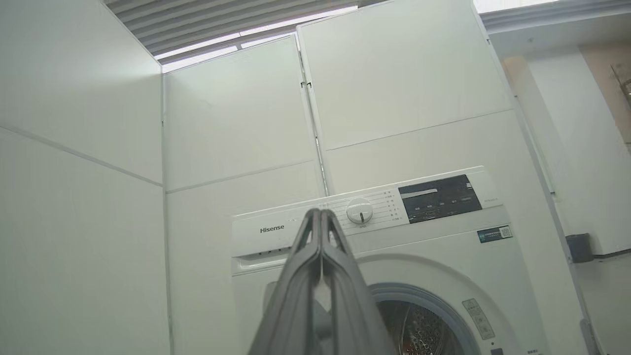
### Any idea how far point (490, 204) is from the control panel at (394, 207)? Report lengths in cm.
16.4

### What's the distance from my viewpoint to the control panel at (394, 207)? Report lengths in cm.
44.3

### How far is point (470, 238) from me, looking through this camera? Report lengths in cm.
40.8

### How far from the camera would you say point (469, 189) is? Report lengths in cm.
43.0

